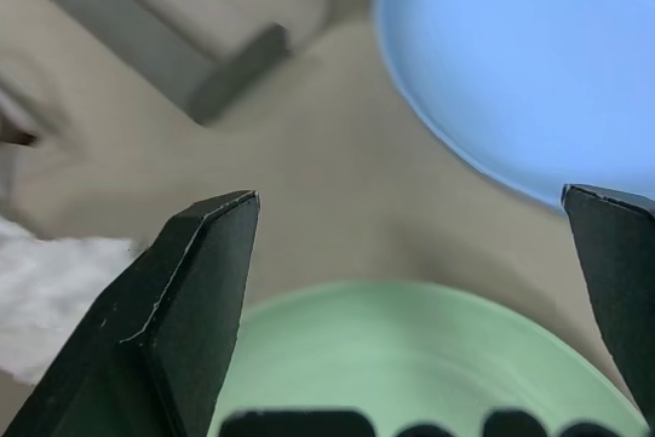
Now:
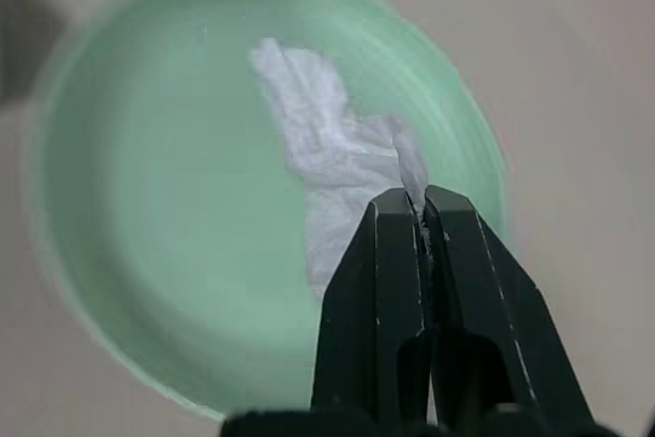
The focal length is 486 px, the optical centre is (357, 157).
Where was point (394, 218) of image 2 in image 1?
on the gripper
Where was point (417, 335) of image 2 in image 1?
on the gripper
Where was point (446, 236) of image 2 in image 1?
on the gripper
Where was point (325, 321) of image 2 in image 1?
on the gripper
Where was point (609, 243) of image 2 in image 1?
out of view
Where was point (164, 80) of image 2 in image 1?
out of view
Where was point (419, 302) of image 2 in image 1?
on the gripper
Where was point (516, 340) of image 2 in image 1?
on the gripper
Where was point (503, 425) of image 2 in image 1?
on the gripper
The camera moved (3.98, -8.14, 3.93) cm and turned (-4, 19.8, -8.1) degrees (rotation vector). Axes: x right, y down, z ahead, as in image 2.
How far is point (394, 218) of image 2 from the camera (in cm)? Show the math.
Match in image 1: it moves with the camera, so can't triangulate
Depth by eye ~ 8.1 cm
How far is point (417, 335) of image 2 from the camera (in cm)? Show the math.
Match in image 1: it moves with the camera, so can't triangulate
Depth by eye ~ 6.2 cm
